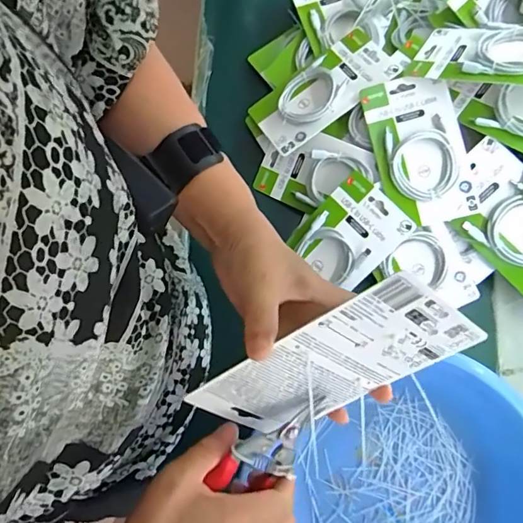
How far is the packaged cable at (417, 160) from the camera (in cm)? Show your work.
Edge pixels: (400, 77), (439, 222)
Real size ≈ 17.9 cm
Size in pixels = √((439 − 400)² + (222 − 77)²) = 150 px
Focal length ≈ 480 px
Depth = focal length × real size / size in pixels = 480 × 17.9 / 150 = 57.3 cm
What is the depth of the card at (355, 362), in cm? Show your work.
Edge pixels: (208, 412), (445, 301)
Real size ≈ 17.1 cm
Size in pixels = √((445 − 208)² + (412 − 301)²) = 262 px
Depth = focal length × real size / size in pixels = 480 × 17.1 / 262 = 31.3 cm
